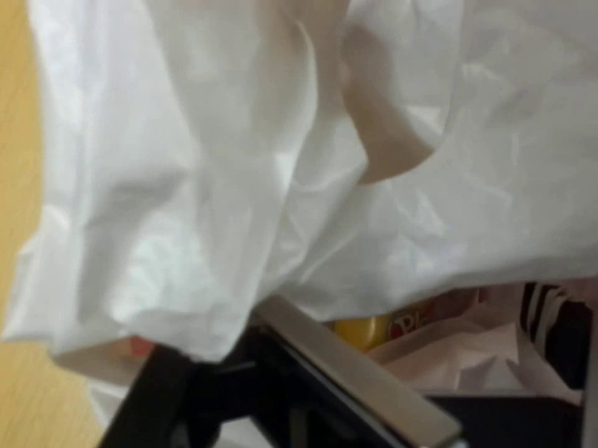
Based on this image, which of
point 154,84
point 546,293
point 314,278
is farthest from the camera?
point 546,293

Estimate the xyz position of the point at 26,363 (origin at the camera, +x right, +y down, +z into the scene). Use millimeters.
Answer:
(-130, 67, 228)

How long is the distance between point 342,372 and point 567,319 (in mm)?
82

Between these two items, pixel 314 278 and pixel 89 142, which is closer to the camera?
pixel 89 142

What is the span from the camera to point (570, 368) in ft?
0.42

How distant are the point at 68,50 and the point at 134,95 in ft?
0.04

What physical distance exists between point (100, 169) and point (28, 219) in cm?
18.4

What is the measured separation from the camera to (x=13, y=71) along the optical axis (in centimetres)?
24.8

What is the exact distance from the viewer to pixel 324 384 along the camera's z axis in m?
0.09

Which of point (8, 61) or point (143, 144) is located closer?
point (143, 144)

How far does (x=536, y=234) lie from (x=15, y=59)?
0.27 metres

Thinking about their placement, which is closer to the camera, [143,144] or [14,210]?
[143,144]

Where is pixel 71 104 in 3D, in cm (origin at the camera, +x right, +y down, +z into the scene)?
(-3.9, -2.1, 8.2)

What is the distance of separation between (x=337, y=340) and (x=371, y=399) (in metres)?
0.02

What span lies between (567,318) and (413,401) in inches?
3.18

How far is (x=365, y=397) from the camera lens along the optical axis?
8.1 cm

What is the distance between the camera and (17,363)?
0.746 feet

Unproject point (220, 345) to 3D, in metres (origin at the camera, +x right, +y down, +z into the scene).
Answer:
(-0.015, 0.023, 0.087)

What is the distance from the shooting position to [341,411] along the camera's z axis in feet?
0.27

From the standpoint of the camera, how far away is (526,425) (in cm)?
8.1

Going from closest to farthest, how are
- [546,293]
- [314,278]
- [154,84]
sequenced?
[154,84] < [314,278] < [546,293]

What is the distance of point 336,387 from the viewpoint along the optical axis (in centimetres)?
8.5

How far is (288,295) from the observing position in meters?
0.11
